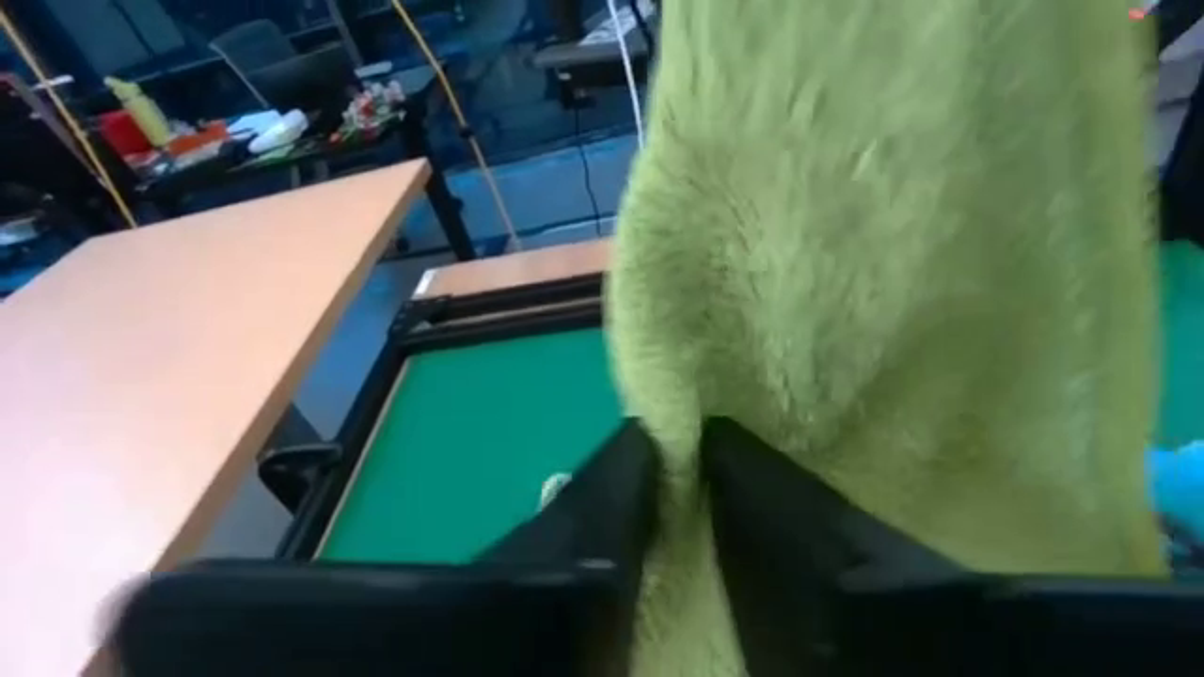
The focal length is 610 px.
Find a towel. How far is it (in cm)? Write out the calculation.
Position in the image: (879, 294)
Edges: (611, 340), (1153, 326)
Apparent size = √((1153 - 611)² + (340 - 326)²) = 542 px
True size ≈ 9.0 cm
Depth = focal length · true size / apparent size = 610 · 9.0 / 542 = 10.1 cm
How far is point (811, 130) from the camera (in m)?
0.094
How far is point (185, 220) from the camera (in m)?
1.153
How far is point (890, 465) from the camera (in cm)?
10.9
